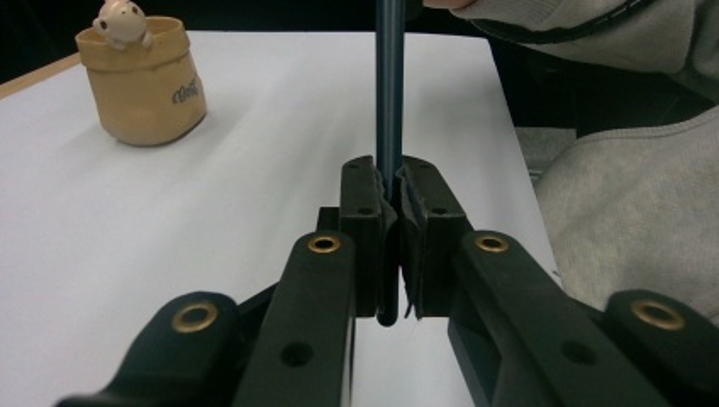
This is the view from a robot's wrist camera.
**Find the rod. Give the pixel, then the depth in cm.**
[389, 94], 9.6 cm

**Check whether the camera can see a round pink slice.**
Nope

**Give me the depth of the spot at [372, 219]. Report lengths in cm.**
8.1 cm

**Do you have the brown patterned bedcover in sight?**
Nope

